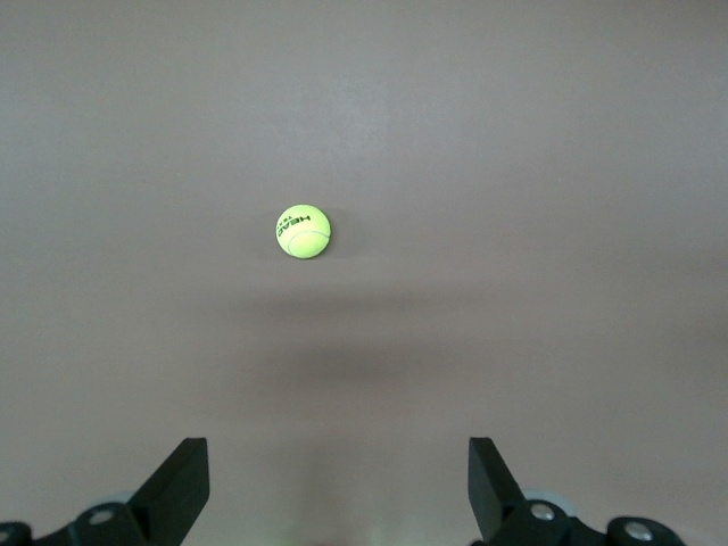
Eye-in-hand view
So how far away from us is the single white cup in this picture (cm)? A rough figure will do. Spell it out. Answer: Not in frame
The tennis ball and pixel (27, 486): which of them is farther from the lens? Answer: Pixel (27, 486)
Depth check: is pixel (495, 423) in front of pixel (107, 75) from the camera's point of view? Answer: No
